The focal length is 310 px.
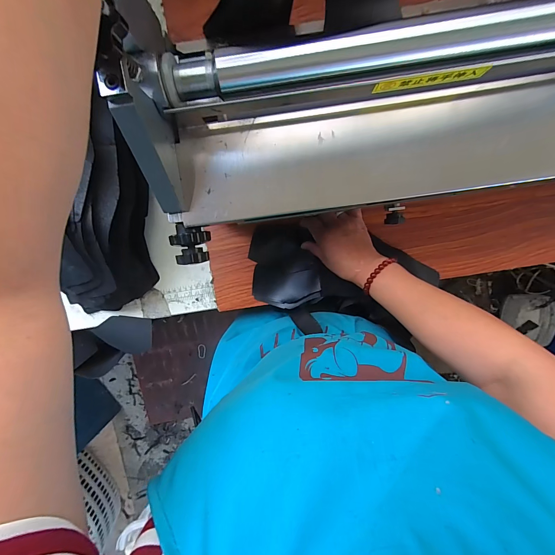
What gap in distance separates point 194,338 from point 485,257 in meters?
1.090

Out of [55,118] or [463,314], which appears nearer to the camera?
[55,118]

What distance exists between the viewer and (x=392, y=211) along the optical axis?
0.390 m

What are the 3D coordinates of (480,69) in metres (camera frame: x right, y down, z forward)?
(0.181, -0.186, 0.273)

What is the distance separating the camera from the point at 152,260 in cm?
53.0

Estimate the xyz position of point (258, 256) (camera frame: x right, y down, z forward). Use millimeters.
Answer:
(-31, -34, 499)

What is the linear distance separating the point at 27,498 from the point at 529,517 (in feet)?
0.678

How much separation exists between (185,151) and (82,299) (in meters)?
0.305

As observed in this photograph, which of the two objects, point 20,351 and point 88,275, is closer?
point 20,351

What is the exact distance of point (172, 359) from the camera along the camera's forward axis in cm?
132.0

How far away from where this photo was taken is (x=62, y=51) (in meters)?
0.130

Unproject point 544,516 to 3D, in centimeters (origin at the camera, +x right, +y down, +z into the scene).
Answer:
(12.1, 10.8, 13.8)

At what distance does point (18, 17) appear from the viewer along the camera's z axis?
114 millimetres

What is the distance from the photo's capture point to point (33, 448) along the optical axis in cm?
12.6

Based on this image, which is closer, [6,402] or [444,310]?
[6,402]

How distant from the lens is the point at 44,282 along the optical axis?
0.160 meters

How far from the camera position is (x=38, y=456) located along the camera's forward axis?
12.8cm

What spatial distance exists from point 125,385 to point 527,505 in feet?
4.863

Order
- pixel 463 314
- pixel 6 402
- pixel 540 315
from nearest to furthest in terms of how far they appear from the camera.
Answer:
pixel 6 402
pixel 463 314
pixel 540 315

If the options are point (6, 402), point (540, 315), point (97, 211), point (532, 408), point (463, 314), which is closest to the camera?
point (6, 402)

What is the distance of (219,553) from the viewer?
130 millimetres

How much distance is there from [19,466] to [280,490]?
10.9 cm

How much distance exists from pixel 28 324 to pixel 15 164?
7.3 cm
